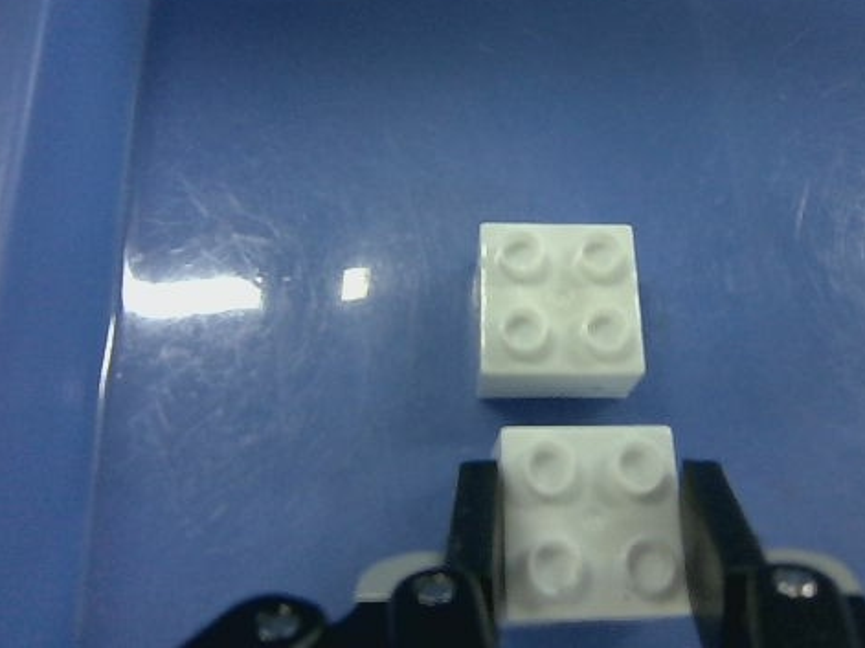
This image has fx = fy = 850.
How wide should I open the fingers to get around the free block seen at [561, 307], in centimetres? 3.2
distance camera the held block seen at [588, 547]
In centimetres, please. 14.3
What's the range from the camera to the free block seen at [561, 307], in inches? 6.6
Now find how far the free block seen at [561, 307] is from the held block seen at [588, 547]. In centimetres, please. 4.5
